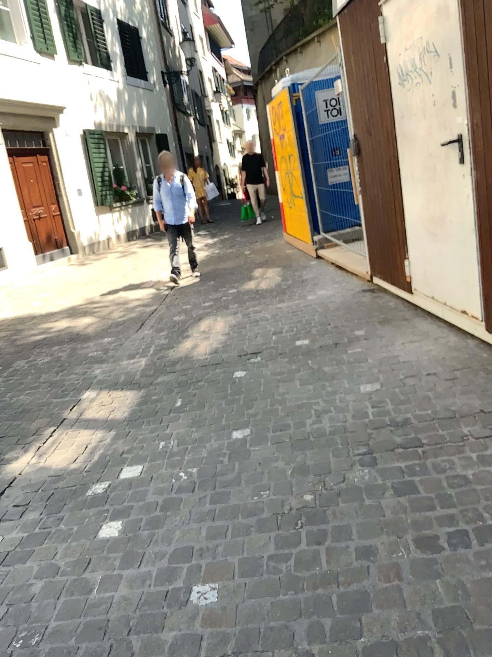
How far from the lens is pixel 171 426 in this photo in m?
3.12

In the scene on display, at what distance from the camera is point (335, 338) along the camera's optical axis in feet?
13.1

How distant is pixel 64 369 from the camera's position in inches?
177

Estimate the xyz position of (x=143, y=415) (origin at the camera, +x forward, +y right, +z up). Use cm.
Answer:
(335, -63, -54)

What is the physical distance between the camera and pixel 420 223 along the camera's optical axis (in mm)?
3766

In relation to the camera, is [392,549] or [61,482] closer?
[392,549]

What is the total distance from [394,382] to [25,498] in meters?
2.03

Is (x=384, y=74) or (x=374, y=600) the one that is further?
(x=384, y=74)

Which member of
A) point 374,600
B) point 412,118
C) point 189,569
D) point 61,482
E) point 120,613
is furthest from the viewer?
point 412,118

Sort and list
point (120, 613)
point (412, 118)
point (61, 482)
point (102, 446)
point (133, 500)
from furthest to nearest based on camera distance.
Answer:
point (412, 118) > point (102, 446) > point (61, 482) > point (133, 500) > point (120, 613)

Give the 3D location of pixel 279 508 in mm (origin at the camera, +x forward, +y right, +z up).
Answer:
(2201, 130, -727)

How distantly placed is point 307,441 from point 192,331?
95.8 inches

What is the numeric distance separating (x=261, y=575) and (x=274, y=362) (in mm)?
2021

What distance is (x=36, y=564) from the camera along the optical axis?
7.04 ft

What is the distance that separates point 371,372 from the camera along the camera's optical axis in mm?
3324

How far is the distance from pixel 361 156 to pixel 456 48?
5.41 feet

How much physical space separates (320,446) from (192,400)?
1.09 metres

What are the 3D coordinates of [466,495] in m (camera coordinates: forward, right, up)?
(2.06, 0.82, -0.63)

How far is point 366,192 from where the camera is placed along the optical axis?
15.0 ft

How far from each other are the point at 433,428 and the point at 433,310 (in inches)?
60.6

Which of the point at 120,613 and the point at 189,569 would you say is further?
the point at 189,569

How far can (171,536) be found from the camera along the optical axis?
2.15m

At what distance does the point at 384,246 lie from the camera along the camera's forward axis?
4.58m
